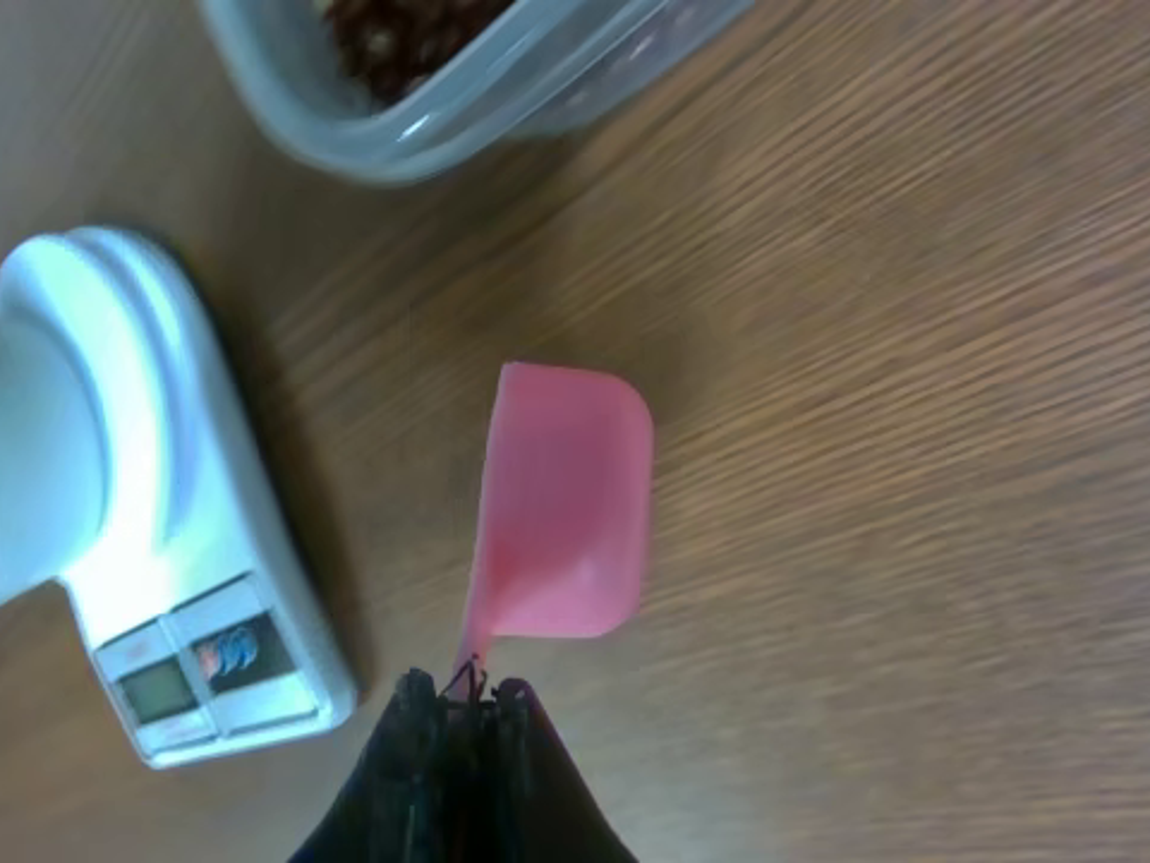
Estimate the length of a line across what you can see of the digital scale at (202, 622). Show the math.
Actual span ≈ 21.3 cm
Edges: (47, 236), (252, 747)
Span in pixels = √((252 − 47)² + (747 − 236)²) = 551 px
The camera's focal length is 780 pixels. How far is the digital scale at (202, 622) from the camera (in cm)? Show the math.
Depth = focal length × actual span ÷ span in pixels = 780 × 21.3 ÷ 551 = 30.2 cm
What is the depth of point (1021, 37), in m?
0.140
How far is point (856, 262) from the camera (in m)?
0.161
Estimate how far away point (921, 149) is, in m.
0.152
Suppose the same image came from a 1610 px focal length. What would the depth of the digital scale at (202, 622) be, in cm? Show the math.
Depth = focal length × actual span ÷ span in pixels = 1610 × 21.3 ÷ 551 = 62.2 cm
